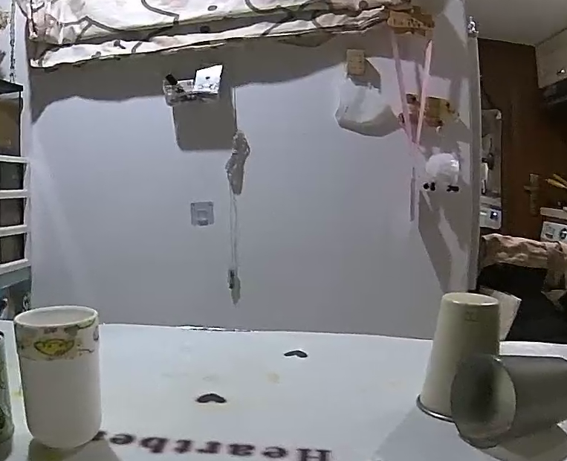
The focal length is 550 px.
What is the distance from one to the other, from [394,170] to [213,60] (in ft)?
1.632

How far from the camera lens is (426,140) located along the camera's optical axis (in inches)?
49.97

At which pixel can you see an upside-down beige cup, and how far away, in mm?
[463, 354], 454 mm

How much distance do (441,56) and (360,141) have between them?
11.75 inches

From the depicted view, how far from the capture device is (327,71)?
128.4cm

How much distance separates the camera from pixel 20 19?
1.305 meters

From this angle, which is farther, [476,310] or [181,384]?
[181,384]

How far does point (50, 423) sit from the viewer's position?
357 millimetres

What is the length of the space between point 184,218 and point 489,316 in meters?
0.975

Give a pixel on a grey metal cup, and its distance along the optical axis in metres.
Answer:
(516, 398), 0.371 metres

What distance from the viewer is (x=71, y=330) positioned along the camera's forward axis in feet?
1.165

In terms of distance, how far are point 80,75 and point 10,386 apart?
1.036 m

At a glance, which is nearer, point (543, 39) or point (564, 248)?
point (564, 248)

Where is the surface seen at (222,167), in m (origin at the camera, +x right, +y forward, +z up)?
(-0.142, 1.317, 0.151)

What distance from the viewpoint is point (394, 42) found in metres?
1.250

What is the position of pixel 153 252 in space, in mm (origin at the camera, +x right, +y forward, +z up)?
(-319, 1341, -52)

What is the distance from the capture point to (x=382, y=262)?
51.37 inches

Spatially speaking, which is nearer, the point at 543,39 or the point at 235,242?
the point at 235,242

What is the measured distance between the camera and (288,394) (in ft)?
1.666
